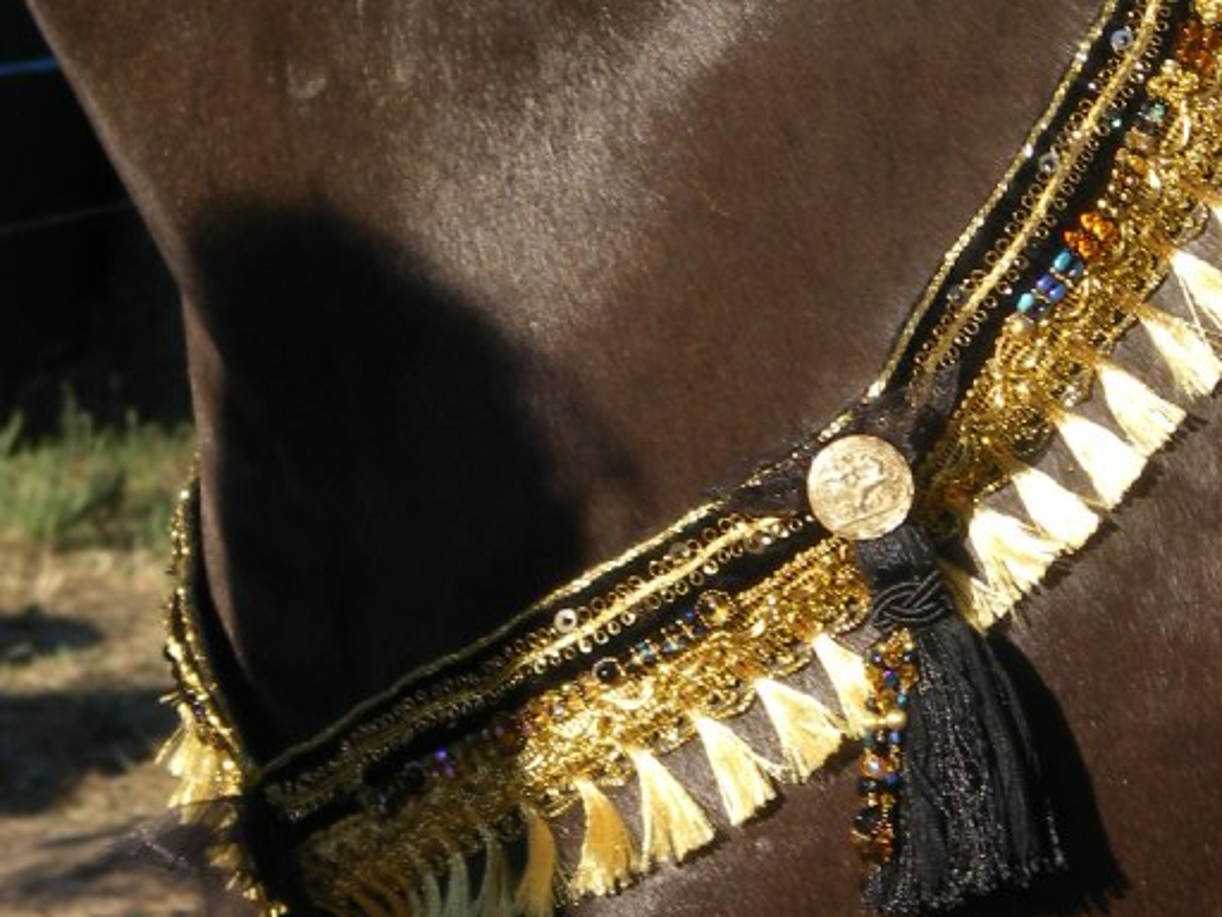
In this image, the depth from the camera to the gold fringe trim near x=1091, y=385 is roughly 1.36 m.
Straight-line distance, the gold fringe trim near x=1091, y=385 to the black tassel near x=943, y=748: 0.12 m.
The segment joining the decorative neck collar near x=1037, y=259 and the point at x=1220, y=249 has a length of 0.06 m.
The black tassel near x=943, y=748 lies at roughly 1.33 m from the camera.
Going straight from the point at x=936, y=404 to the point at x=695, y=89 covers 0.13 m.
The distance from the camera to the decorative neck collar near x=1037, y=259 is 1.36 m.
